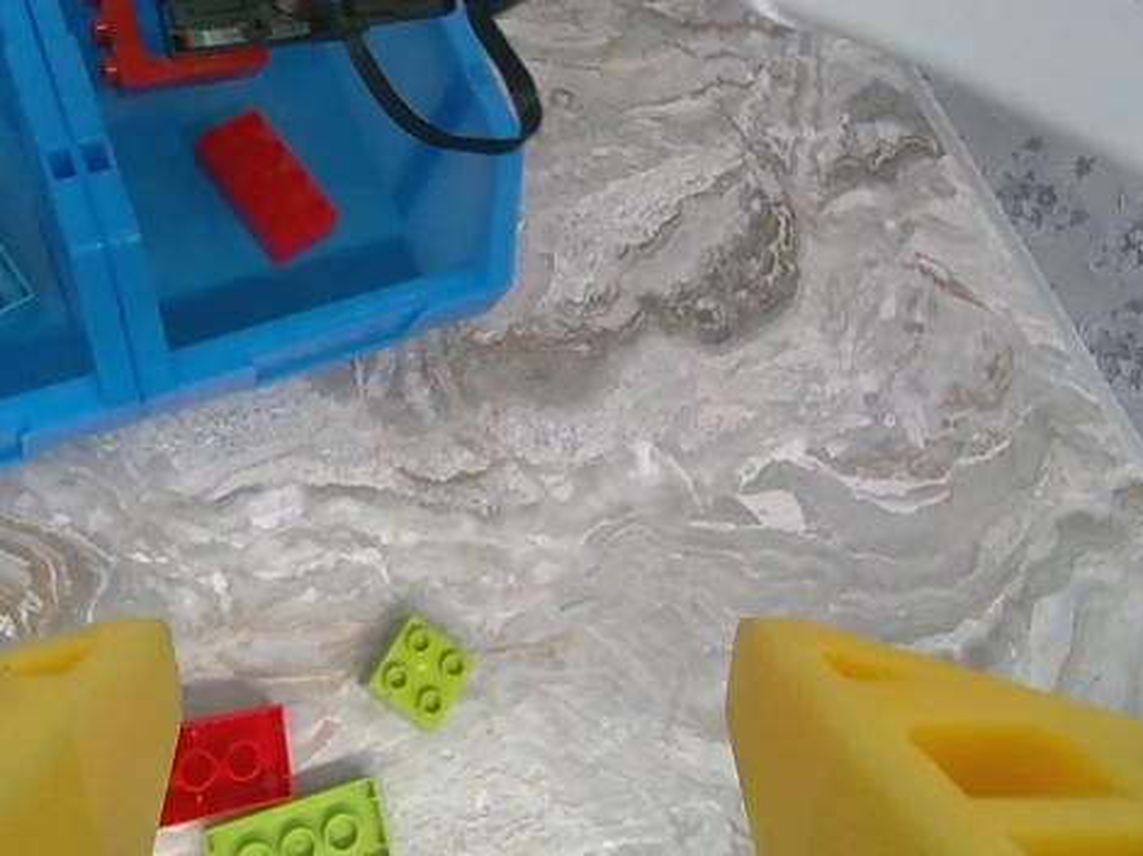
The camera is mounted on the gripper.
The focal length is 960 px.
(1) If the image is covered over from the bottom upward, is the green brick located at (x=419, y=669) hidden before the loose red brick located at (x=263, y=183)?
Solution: yes
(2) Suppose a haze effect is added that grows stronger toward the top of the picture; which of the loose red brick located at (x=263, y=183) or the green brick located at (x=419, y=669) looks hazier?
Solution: the loose red brick
